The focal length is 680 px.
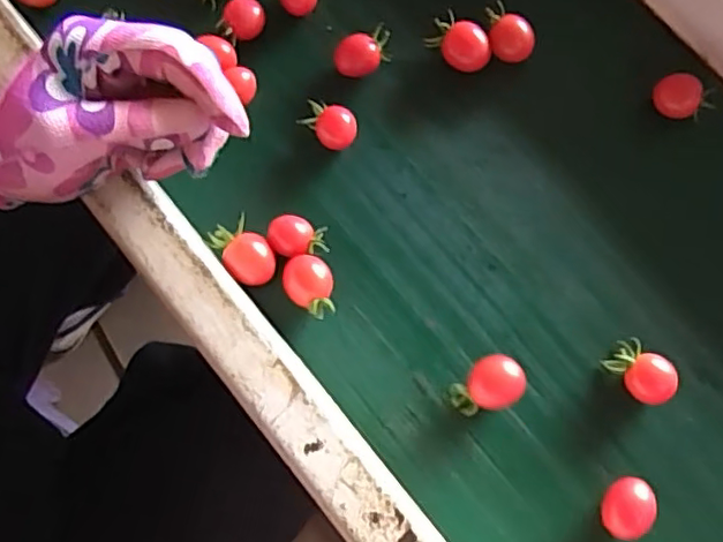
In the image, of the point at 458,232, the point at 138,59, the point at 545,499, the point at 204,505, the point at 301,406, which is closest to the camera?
the point at 138,59

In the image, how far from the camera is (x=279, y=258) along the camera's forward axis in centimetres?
38.5

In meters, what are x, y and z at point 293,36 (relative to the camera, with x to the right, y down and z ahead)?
(-0.043, -0.148, 0.429)

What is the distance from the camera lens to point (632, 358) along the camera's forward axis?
367mm

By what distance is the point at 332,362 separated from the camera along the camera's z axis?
0.385 metres

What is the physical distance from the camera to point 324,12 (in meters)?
0.430

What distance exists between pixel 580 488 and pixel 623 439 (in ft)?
0.117

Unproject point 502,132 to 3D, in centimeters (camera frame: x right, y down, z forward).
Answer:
(8.5, -8.4, 41.3)

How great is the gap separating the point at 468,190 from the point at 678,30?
16.8 centimetres

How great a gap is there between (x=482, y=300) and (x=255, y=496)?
0.727 feet

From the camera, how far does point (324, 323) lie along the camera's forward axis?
0.389 metres

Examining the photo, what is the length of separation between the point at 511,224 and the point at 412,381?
109 mm

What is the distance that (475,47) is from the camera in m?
0.403

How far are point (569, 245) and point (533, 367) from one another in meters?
0.074

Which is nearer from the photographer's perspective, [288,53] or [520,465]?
[520,465]

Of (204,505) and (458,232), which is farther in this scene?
(204,505)

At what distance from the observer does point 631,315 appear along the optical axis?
0.388 m

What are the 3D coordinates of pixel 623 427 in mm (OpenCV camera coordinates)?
(144, 86, 372)

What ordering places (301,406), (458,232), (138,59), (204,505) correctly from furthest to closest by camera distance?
(204,505) → (458,232) → (301,406) → (138,59)

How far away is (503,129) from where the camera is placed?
0.414 metres

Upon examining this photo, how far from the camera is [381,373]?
38.5 centimetres

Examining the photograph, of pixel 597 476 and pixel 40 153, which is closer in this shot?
pixel 40 153

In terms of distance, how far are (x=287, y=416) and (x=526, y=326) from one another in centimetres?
14.8
